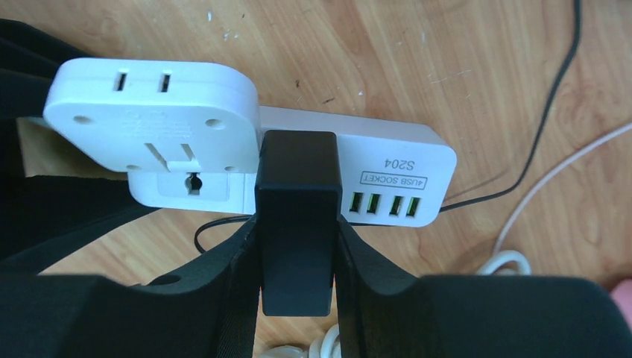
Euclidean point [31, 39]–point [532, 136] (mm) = 257
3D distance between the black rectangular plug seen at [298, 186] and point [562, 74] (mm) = 162
